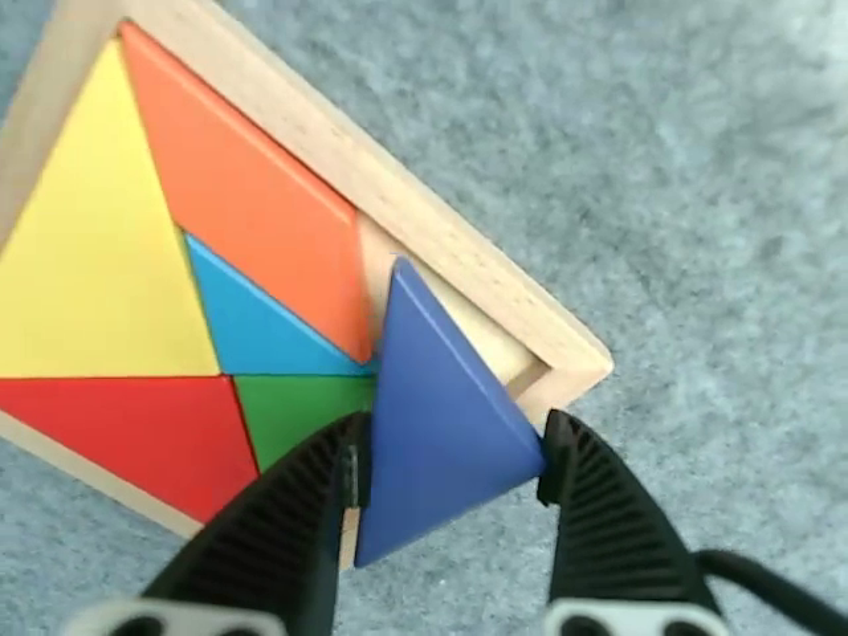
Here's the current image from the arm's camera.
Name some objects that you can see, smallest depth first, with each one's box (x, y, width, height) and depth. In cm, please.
1. orange parallelogram block: [119, 23, 252, 340], 11.2 cm
2. wooden puzzle tray: [0, 0, 612, 537], 11.9 cm
3. yellow triangle block: [0, 41, 220, 337], 12.4 cm
4. light blue triangle block: [186, 235, 192, 141], 12.9 cm
5. green block: [233, 375, 143, 97], 14.0 cm
6. red triangle block: [0, 376, 258, 146], 14.6 cm

